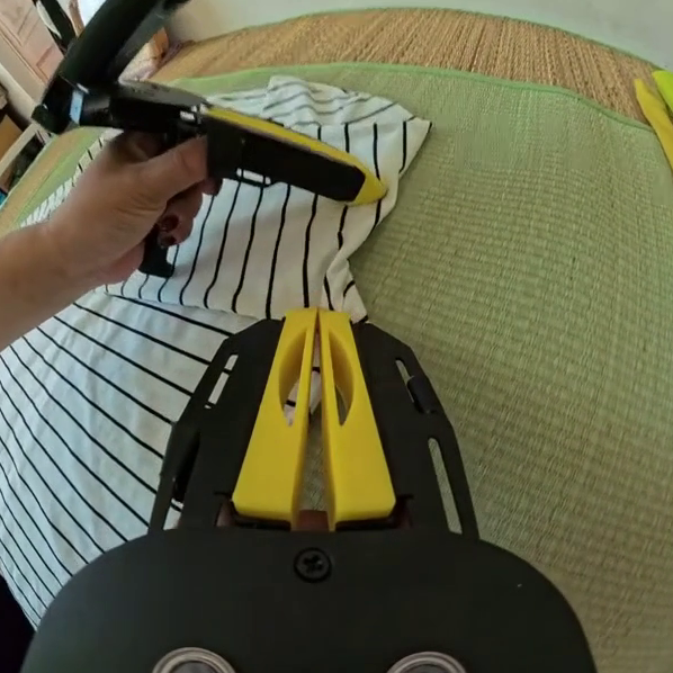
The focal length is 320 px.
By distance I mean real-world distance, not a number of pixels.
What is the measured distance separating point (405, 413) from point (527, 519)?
0.13m

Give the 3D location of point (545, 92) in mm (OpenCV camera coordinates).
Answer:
(237, -262, 241)

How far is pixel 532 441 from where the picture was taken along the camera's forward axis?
15.2 centimetres

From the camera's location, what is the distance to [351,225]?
220 millimetres

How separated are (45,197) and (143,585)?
786 mm

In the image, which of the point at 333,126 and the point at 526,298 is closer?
the point at 526,298

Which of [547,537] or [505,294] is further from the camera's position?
[505,294]

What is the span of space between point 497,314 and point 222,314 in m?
0.19

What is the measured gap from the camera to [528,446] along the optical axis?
0.15 m

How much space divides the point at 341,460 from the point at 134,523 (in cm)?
21.0

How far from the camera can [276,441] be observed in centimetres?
7.2

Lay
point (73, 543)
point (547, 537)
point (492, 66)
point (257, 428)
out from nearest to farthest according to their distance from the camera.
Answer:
point (257, 428)
point (547, 537)
point (73, 543)
point (492, 66)

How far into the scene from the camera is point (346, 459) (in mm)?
70

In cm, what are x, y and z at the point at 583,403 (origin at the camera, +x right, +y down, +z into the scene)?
(14.4, 4.0, 15.1)

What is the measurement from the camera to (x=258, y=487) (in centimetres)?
6.3

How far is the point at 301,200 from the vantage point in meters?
0.24

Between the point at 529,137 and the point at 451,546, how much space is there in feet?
1.05

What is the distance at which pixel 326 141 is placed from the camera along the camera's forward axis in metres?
0.26

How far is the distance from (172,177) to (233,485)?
15.9 centimetres

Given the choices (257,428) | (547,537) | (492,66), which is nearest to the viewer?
(257,428)

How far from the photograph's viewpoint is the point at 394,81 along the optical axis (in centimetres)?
29.7

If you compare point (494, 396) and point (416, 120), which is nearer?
point (494, 396)

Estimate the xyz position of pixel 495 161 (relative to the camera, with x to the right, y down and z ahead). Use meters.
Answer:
(0.138, -0.146, 0.225)
